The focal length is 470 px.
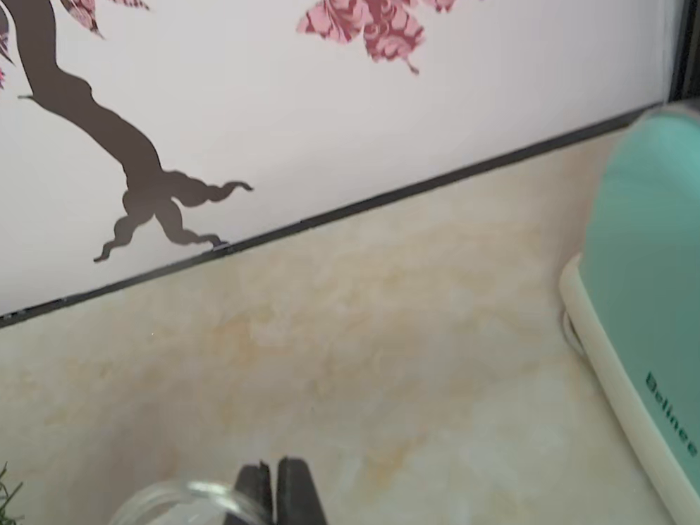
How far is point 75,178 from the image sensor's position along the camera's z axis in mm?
554

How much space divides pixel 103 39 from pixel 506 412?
507 mm

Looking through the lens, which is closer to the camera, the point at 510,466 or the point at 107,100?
the point at 510,466

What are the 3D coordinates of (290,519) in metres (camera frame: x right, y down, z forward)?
(-0.011, 0.041, 0.084)

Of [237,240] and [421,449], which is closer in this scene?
[421,449]

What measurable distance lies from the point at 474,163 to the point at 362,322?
26.4 cm

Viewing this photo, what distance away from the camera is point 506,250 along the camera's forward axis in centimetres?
49.9

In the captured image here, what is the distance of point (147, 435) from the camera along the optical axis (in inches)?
18.41

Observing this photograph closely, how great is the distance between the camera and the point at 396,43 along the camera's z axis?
52.1 cm

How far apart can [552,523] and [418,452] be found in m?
0.094

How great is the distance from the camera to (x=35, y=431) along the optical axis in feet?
1.663

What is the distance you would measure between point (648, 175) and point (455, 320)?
0.208 m

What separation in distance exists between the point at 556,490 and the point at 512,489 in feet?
0.090

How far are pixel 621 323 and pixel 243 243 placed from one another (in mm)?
448

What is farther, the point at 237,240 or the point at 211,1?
the point at 237,240

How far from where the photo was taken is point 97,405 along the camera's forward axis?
50.8 cm

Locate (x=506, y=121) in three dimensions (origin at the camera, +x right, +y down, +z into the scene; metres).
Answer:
(0.182, -0.161, 0.597)

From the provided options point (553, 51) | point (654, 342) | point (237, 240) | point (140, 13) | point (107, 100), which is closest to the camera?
point (654, 342)

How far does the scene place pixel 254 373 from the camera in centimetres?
48.3

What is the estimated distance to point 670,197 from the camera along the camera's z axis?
10.81 inches

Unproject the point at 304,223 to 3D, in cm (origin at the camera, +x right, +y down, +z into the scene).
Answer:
(-6.7, -5.2, 63.7)

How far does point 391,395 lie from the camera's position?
431 mm

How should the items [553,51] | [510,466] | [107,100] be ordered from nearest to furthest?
1. [510,466]
2. [107,100]
3. [553,51]
